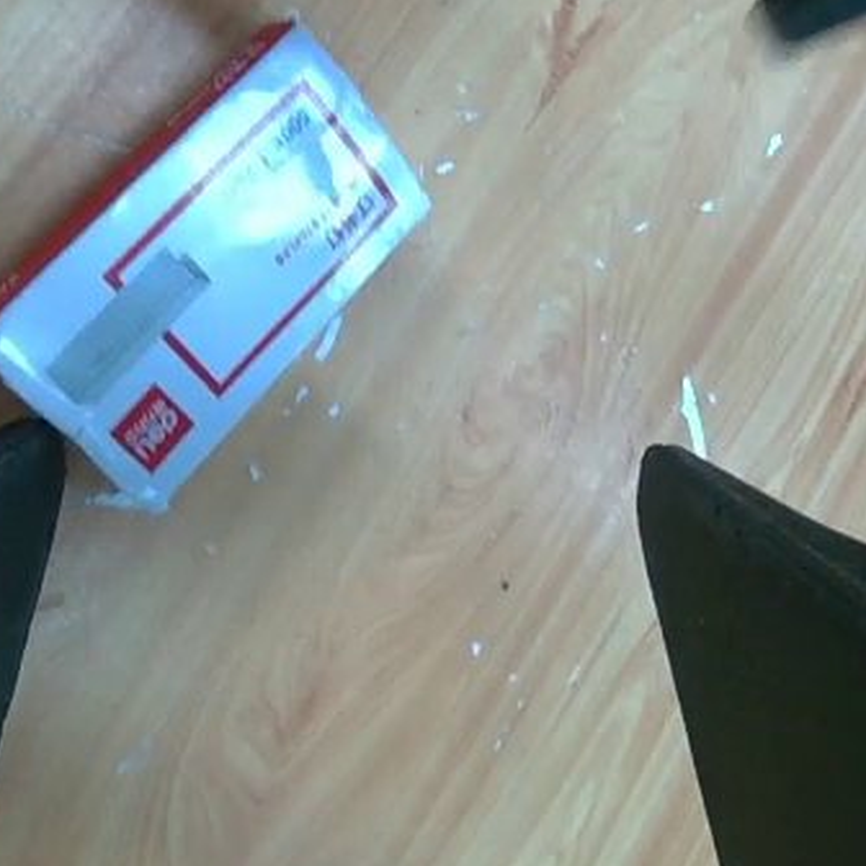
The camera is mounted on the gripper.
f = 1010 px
Q: What forward distance along the approach axis separates the fingertips from the small white box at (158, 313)?
A: 13 millimeters.
Q: Exercise: find the lateral displacement from the fingertips to the small white box.
A: Left by 27 millimeters.
